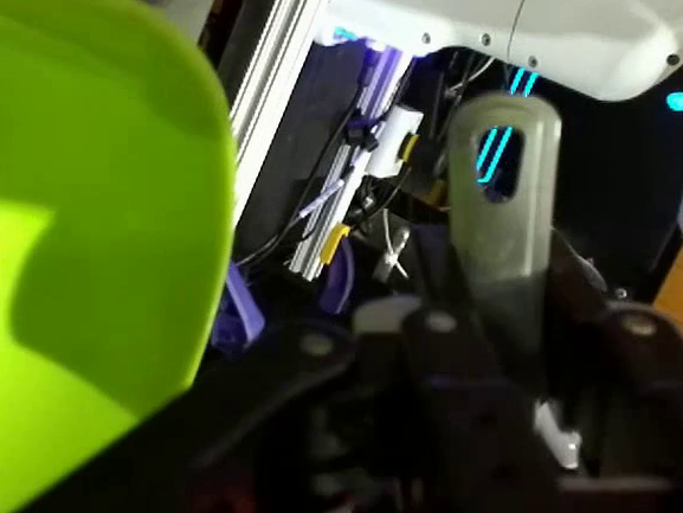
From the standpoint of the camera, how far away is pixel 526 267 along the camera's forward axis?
15.0 centimetres

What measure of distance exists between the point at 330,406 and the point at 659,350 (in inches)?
1.84

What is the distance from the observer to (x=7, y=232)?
0.22m

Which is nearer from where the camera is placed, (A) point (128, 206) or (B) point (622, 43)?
(A) point (128, 206)

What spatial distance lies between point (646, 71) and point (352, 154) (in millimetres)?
339

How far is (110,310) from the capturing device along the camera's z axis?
0.22 meters

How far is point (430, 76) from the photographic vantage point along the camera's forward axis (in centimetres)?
101.4

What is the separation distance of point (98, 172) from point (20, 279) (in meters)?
0.04

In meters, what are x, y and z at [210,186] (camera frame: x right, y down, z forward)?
(-0.029, -0.015, 0.188)

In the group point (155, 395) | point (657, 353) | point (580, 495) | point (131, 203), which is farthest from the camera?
point (155, 395)

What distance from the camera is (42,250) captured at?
0.22 m

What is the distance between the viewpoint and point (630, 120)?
120.4 centimetres

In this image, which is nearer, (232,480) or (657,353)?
(232,480)

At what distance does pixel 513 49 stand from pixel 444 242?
1.570 ft

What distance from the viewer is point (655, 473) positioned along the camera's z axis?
0.11 meters

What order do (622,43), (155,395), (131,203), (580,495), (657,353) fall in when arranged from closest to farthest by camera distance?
1. (580,495)
2. (657,353)
3. (131,203)
4. (155,395)
5. (622,43)

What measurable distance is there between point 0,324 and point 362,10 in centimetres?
45.3

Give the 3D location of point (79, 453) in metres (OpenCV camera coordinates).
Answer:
(-0.067, 0.050, 0.226)

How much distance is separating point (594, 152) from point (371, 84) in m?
0.53

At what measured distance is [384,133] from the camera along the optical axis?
882 millimetres

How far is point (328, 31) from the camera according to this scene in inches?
25.88

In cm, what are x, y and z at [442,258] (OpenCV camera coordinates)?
(1.8, 0.0, 15.2)

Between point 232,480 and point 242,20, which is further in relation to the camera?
point 242,20
